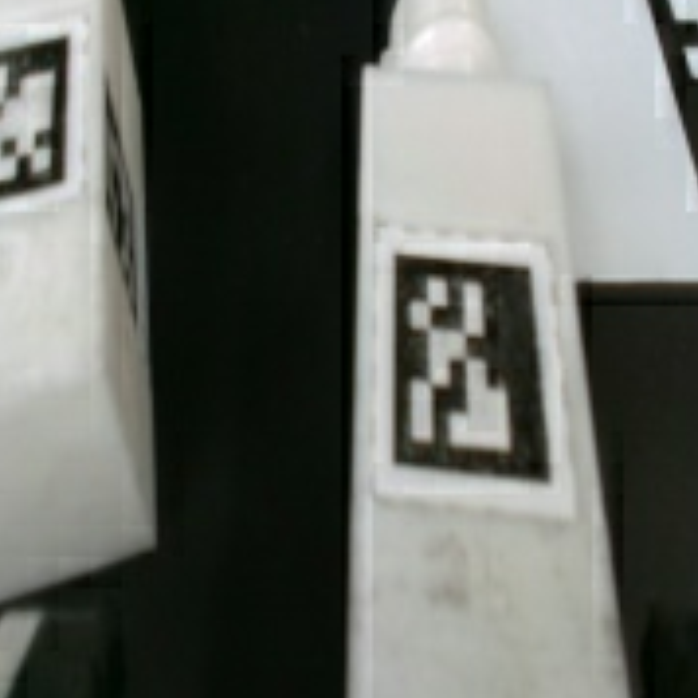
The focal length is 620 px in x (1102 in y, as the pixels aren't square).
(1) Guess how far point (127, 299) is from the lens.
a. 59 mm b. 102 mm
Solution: b
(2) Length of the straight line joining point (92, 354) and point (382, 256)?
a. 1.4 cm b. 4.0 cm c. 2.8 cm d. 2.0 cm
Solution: b
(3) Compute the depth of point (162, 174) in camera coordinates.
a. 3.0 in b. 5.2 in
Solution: b
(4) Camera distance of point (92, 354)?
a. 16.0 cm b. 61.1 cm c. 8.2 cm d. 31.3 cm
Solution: c
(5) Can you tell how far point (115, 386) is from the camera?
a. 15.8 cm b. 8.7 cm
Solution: b
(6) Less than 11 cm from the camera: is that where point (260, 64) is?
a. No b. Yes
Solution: a
